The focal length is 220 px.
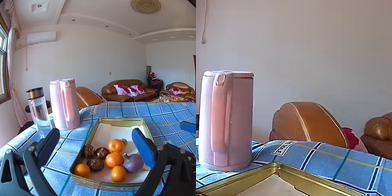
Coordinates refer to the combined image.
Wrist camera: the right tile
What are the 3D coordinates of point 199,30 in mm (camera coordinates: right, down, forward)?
(-1105, -893, 2374)

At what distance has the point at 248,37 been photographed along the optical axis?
248.0 centimetres

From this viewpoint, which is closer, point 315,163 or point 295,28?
point 315,163

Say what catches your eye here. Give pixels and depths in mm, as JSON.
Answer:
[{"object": "pink kettle", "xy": [227, 120], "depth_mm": 421}, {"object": "gold metal tray", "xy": [302, 174], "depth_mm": 373}]

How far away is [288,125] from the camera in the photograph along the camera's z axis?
1.668 metres

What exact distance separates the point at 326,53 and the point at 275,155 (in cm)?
229.8

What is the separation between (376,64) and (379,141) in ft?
3.433

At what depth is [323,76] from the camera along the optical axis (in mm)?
2647

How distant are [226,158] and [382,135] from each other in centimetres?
230.4

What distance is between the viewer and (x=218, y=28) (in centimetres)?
241.5

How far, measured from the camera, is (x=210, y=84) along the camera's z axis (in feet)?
1.458

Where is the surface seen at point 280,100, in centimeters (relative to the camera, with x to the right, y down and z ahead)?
(-15.6, 3.1, 258.6)

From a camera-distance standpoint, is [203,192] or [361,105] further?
[361,105]

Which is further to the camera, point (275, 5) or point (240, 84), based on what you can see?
point (275, 5)

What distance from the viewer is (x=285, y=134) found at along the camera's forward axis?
5.637ft

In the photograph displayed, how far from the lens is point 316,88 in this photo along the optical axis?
264.0 cm

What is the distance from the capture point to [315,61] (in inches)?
103.22

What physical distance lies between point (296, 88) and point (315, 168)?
2179 mm
